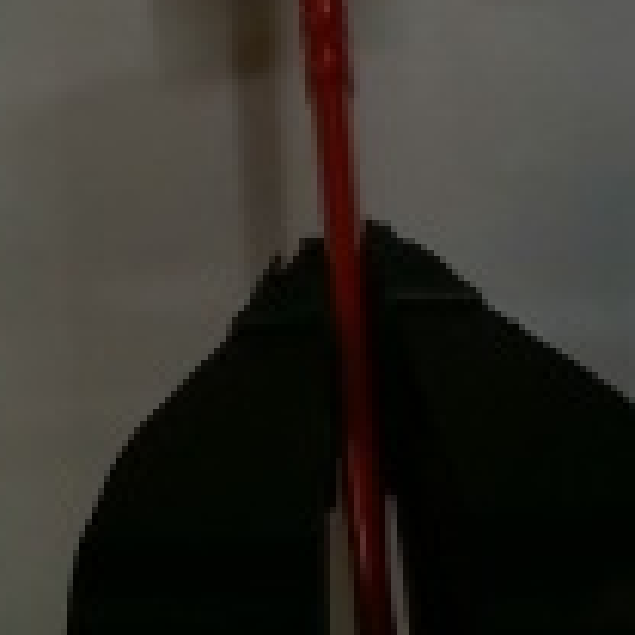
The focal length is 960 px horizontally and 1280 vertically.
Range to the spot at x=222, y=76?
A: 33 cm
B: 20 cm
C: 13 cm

B: 20 cm

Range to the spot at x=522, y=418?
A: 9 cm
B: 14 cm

A: 9 cm

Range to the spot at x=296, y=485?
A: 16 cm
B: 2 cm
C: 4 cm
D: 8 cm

D: 8 cm

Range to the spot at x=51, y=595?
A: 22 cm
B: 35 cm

A: 22 cm

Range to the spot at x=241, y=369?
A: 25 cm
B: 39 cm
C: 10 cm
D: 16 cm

C: 10 cm

